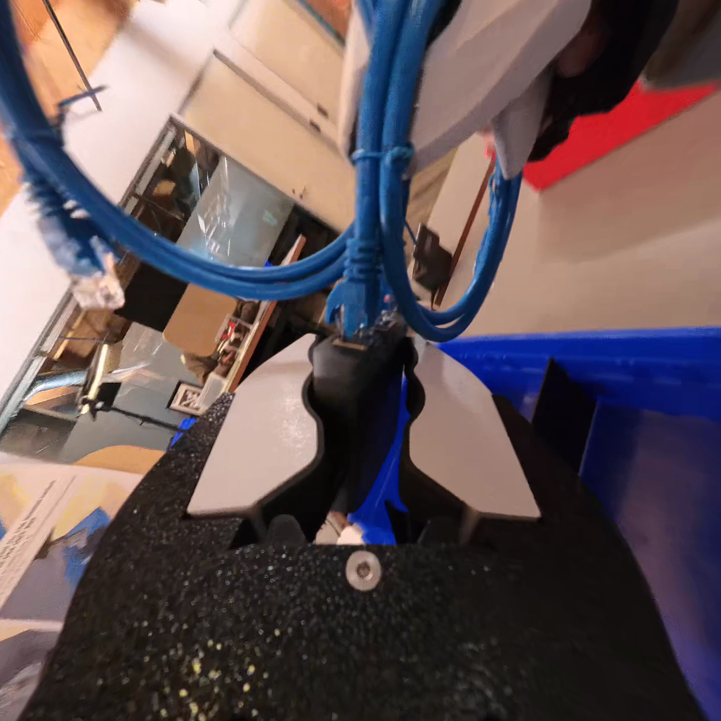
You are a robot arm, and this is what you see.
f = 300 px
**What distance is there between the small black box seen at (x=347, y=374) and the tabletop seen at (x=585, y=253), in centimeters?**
about 37.5 centimeters

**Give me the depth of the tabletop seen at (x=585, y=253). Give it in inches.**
about 13.2 inches

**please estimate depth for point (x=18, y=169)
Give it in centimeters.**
about 269.4 centimeters

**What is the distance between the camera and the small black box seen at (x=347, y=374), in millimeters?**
about 87 millimeters

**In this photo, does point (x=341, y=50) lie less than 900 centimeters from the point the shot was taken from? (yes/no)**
yes

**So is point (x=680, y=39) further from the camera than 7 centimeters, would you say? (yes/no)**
yes

